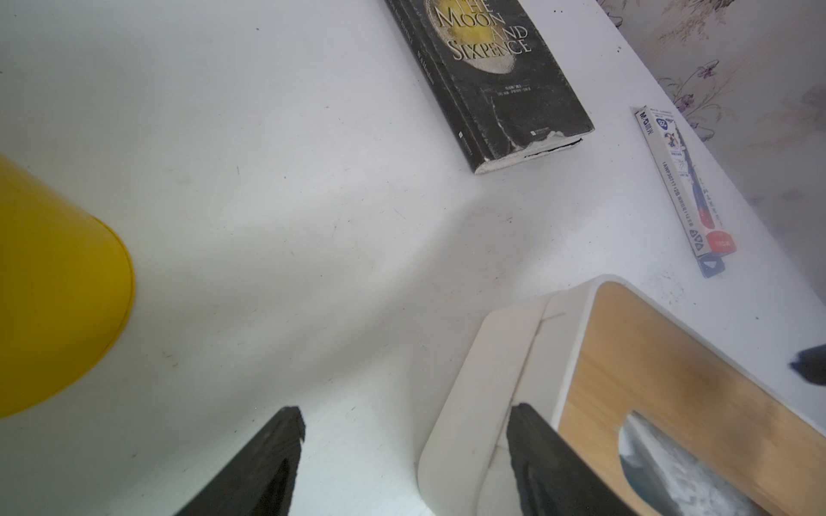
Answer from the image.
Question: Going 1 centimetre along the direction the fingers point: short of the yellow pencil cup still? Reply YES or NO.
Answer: YES

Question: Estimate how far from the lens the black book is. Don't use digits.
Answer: Twenty-six centimetres

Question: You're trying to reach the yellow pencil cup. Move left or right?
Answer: Left

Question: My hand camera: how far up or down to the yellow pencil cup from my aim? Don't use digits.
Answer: Up by three centimetres

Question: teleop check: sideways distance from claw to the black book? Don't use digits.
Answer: Right by nine centimetres

